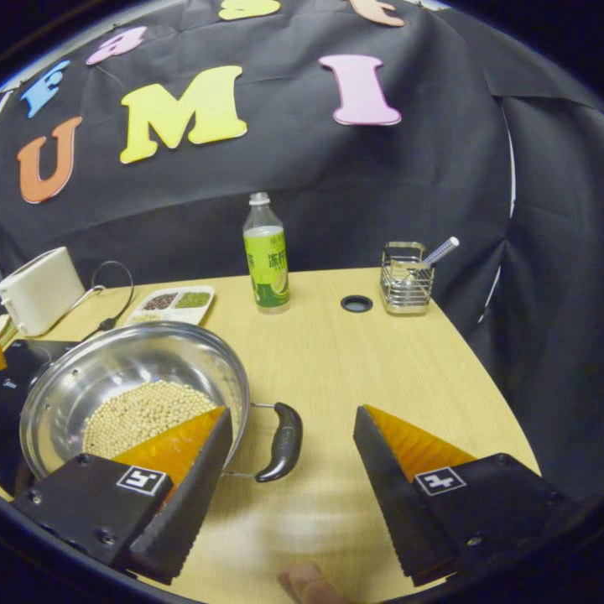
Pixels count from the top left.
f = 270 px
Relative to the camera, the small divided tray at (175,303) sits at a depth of 49 cm.
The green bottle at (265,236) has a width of 6 cm.
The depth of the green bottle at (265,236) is 38 cm.
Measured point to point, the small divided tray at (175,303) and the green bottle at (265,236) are 24 cm apart.
